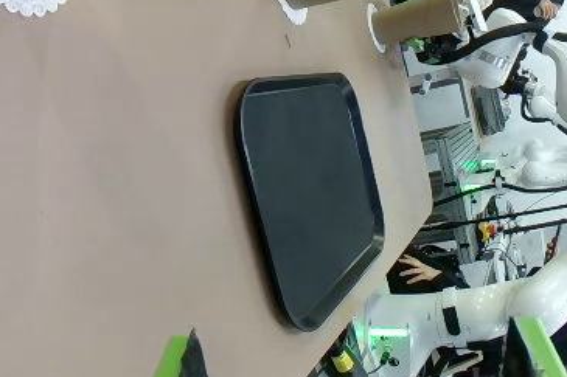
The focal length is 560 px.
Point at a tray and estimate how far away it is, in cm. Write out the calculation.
Position in the image: (311, 191)
Endpoints: (286, 77), (337, 305)
Apparent size = √((337 - 286)² + (305 - 77)²) = 234 px
Physical size ≈ 26.6 cm
Depth = focal length · physical size / apparent size = 560 · 26.6 / 234 = 63.7 cm
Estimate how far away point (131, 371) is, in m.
0.328
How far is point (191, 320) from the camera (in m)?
0.400
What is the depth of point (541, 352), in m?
0.103
